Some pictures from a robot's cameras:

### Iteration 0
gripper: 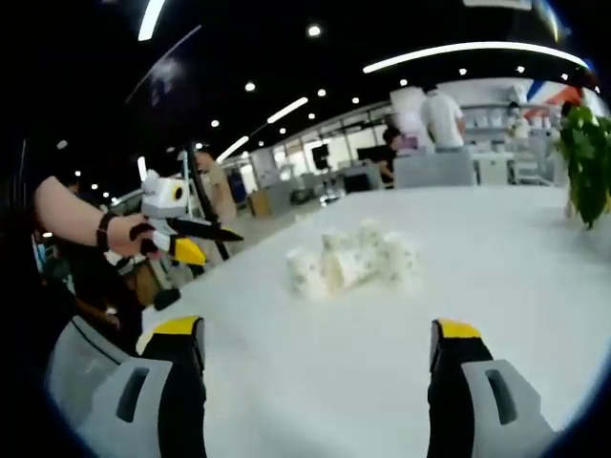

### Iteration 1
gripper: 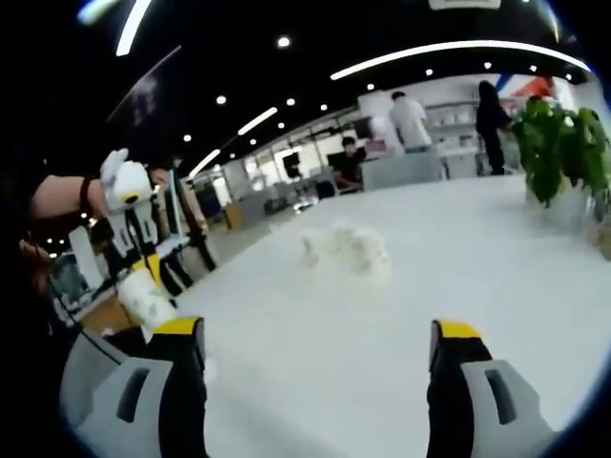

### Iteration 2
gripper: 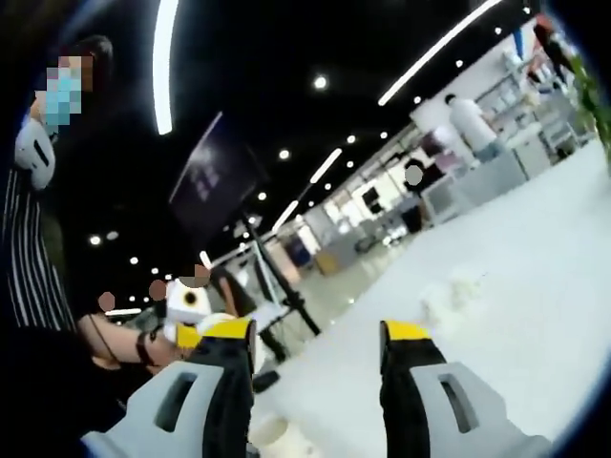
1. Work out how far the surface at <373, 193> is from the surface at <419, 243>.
Around 3.939 m.
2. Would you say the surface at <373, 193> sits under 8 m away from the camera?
Yes.
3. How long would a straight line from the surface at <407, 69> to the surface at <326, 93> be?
Around 1.463 m.
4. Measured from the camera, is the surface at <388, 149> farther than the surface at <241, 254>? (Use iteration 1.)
Yes.
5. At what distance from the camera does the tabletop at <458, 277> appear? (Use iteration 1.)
Around 0.274 m.
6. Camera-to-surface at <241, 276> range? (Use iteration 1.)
Around 0.554 m.
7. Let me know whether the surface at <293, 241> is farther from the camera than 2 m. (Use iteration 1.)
No.
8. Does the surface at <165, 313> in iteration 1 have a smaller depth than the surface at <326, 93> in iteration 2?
Yes.
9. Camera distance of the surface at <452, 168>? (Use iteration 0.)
Around 0.815 m.
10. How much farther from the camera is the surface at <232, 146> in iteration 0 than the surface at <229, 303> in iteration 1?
4.532 m.
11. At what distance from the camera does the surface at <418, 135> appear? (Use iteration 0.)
Around 2.599 m.
